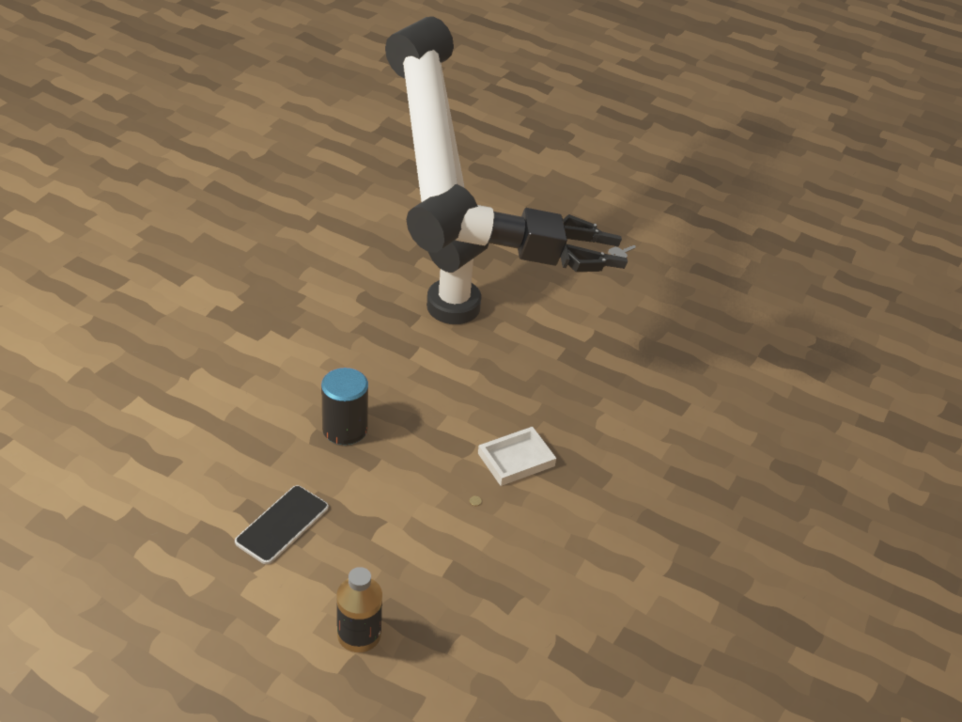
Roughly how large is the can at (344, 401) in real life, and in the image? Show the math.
Actual span ≈ 12.4 cm
Endpoints: (344, 368), (344, 444)
Apparent span = 444 - 368 = 76 px
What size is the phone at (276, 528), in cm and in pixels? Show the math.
Actual span ≈ 14.0 cm
Endpoints: (249, 554), (313, 494)
Apparent span = sqrt((313 - 249)^2 + (554 - 494)^2) = 88 px
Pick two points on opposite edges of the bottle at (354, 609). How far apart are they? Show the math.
Actual span ≈ 6.0 cm
Endpoints: (337, 609), (381, 609)
Apparent span = 381 - 337 = 44 px
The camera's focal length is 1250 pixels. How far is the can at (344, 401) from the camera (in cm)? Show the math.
Depth = focal length * actual span / apparent span = 1250 * 12.4 / 76 = 203.9 cm
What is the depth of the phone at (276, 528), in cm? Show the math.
Depth = focal length * actual span / apparent span = 1250 * 14.0 / 88 = 198.9 cm
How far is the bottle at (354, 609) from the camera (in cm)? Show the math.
Depth = focal length * actual span / apparent span = 1250 * 6.0 / 44 = 170.5 cm
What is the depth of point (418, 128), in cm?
190.7
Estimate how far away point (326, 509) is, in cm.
191.7
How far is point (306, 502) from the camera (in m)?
1.92
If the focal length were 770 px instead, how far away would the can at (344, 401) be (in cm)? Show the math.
Depth = focal length * actual span / apparent span = 770 * 12.4 / 76 = 125.6 cm
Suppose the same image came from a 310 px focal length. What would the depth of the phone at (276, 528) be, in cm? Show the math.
Depth = focal length * actual span / apparent span = 310 * 14.0 / 88 = 49.3 cm
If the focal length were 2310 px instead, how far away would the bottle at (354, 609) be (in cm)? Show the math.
Depth = focal length * actual span / apparent span = 2310 * 6.0 / 44 = 315.0 cm
